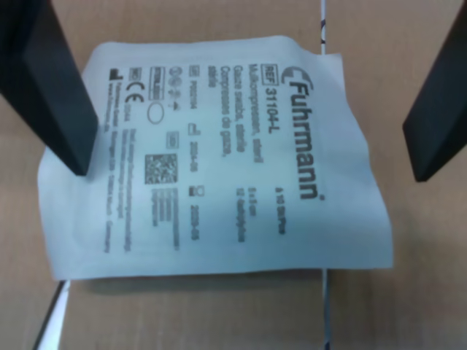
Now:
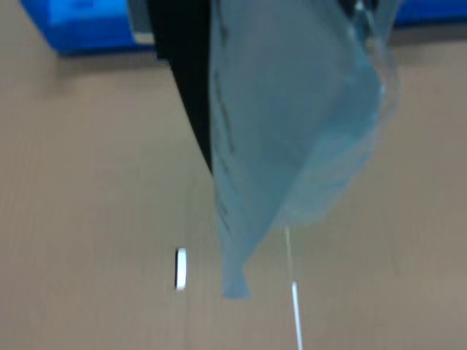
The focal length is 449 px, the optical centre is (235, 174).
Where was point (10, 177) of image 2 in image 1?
out of view
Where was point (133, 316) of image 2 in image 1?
out of view
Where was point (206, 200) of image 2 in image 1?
out of view
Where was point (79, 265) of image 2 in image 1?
out of view
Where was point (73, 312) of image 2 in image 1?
out of view
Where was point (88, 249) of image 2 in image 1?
out of view
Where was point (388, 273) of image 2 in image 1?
out of view
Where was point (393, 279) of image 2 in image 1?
out of view
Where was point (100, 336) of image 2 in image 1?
out of view
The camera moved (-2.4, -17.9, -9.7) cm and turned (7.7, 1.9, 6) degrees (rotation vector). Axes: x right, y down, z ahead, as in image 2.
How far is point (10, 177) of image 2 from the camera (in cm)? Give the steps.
In image 1: out of view, so can't triangulate
Estimated depth ≈ 37.3 cm
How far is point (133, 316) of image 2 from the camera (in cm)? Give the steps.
In image 1: out of view, so can't triangulate
Estimated depth ≈ 31.1 cm
